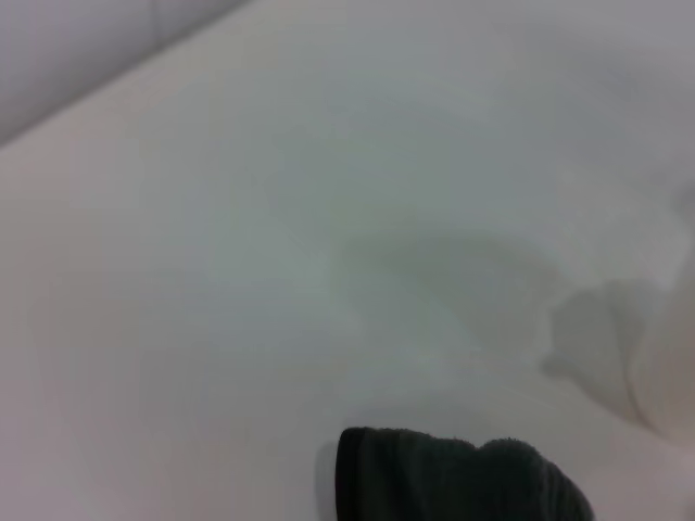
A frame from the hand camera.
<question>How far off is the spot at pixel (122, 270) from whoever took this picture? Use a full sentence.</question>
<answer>The distance between the lens and the spot at pixel (122, 270) is 0.283 m.</answer>
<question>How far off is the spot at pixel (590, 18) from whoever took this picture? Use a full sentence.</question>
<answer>The distance between the lens and the spot at pixel (590, 18) is 0.461 m.</answer>
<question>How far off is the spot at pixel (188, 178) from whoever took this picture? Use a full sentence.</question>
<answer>The distance between the lens and the spot at pixel (188, 178) is 0.322 m.</answer>
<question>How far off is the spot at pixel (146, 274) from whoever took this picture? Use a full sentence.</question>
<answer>The distance between the lens and the spot at pixel (146, 274) is 0.283 m.</answer>
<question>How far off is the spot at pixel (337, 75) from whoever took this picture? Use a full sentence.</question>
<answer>The distance between the lens and the spot at pixel (337, 75) is 0.390 m.</answer>
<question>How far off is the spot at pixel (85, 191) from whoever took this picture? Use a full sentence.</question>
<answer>The distance between the lens and the spot at pixel (85, 191) is 0.309 m.</answer>
